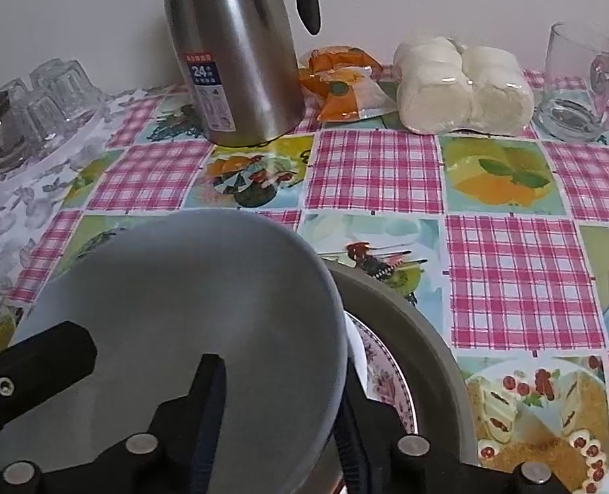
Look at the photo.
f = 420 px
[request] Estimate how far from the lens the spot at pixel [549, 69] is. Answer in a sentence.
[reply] The depth is 36.3 centimeters.
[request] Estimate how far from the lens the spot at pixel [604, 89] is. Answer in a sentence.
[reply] The depth is 31.7 centimeters.
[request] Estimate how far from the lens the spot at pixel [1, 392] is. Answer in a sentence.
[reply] The depth is 7.8 centimeters.
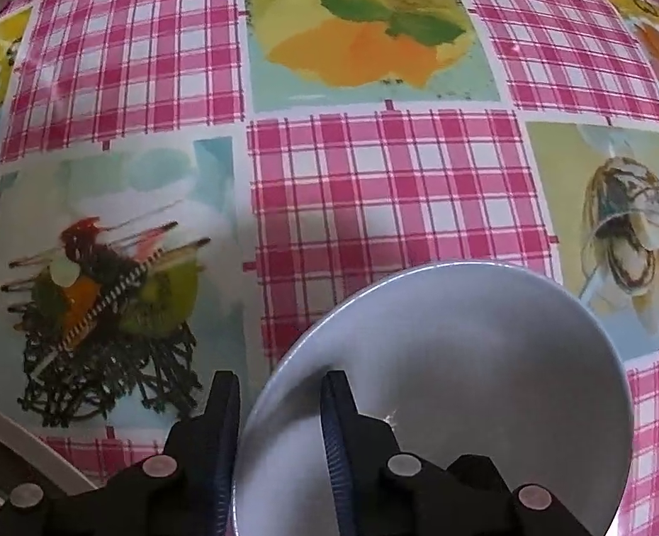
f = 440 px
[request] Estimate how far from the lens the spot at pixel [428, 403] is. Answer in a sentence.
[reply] The depth is 13.7 centimeters.
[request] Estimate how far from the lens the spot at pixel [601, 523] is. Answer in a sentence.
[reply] The depth is 9.2 centimeters.
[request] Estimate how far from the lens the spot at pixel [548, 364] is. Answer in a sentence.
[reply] The depth is 12.2 centimeters.
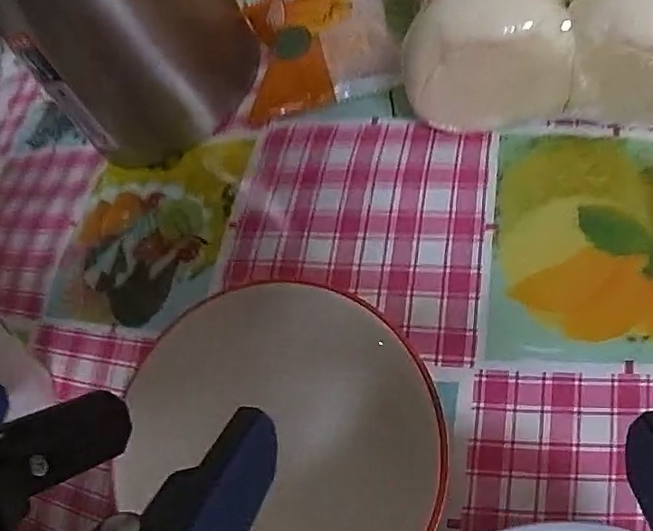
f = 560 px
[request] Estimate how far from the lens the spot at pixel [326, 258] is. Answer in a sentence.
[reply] The depth is 25.2 centimeters.
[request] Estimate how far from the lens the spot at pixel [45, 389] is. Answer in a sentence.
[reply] The depth is 26.5 centimeters.
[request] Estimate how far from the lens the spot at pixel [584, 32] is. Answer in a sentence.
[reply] The depth is 19.3 centimeters.
